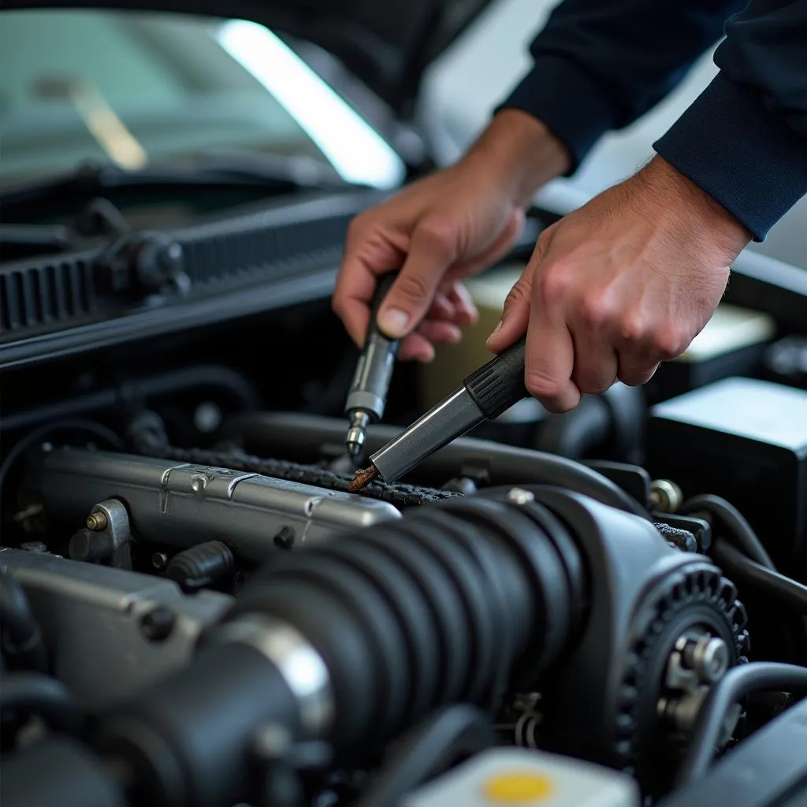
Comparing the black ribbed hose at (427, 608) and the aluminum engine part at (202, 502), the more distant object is the aluminum engine part.
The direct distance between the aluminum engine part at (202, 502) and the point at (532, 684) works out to 18.3 centimeters.
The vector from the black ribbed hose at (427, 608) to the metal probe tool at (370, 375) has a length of 26.3 centimeters.
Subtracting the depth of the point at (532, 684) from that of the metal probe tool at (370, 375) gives 19.2 centimeters.
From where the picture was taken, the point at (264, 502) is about 74.8 centimeters away.
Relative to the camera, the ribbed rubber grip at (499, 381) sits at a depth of 78.7 centimeters.
